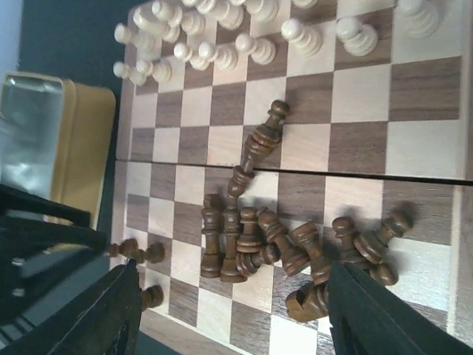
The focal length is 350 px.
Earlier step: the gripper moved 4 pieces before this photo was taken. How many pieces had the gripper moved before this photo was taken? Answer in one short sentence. The gripper had moved 4 pieces.
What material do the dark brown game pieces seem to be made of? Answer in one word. Wood
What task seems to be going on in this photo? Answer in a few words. Handling or arranging chess pieces
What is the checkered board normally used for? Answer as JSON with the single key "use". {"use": "playing chess"}
Distance from the end of the fingers to the spot located at (x=76, y=137), please. I need it in centimetres. Digits only. 30.0
